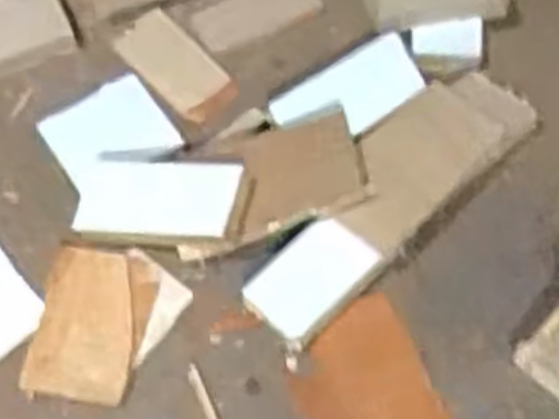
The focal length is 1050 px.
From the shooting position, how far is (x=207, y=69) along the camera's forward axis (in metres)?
0.693

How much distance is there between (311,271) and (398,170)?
3.09 inches

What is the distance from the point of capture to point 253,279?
1.981 feet

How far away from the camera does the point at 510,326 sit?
1.960 ft

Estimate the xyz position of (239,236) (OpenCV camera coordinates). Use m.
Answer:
(-0.023, 0.016, 0.615)

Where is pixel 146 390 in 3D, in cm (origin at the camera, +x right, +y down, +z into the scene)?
(-7.6, 10.3, 59.4)

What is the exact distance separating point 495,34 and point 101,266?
0.290 metres

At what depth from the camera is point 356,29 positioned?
682mm

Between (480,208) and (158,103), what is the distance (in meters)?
0.213

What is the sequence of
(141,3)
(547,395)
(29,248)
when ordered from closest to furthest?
(547,395)
(29,248)
(141,3)

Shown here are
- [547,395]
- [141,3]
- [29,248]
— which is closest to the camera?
[547,395]

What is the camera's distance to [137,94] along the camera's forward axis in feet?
2.248

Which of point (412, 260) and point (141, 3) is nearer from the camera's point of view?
point (412, 260)

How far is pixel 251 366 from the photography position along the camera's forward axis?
597mm

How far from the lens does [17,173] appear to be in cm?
66.6

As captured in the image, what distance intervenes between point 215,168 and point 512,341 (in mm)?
196

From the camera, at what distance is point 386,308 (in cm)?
60.2

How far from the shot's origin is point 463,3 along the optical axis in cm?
66.2

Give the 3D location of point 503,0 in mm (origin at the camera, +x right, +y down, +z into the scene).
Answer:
(139, -130, 662)

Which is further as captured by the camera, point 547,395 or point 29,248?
point 29,248

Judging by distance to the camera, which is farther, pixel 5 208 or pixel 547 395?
pixel 5 208

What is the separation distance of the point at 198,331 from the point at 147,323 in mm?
30

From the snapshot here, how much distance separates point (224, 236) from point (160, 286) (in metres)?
0.050
